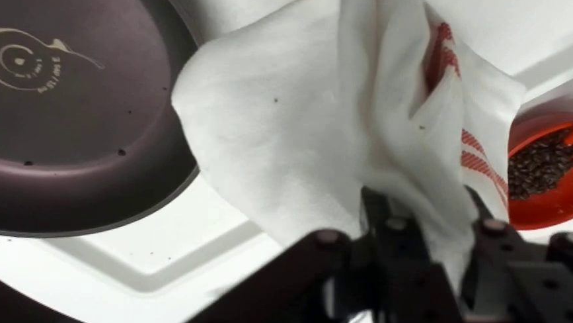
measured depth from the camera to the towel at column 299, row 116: 178 millimeters
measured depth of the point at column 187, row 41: 364 millimeters
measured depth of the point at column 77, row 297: 640 millimeters
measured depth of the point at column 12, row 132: 440 millimeters
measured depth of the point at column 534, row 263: 104 millimeters
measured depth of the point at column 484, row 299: 118 millimeters
